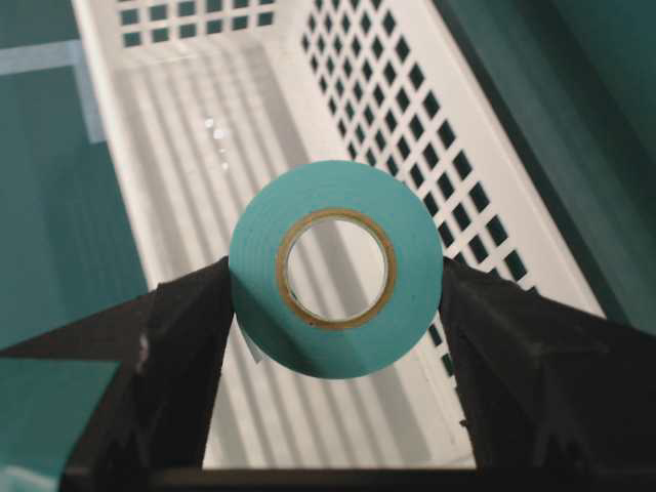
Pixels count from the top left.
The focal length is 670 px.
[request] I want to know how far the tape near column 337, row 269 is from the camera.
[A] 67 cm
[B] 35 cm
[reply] B
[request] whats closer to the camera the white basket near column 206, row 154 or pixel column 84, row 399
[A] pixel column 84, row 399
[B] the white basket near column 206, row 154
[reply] A
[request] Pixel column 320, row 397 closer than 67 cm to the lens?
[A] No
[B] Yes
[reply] B
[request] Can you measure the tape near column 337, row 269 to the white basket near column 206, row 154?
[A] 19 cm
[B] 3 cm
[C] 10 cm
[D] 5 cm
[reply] C
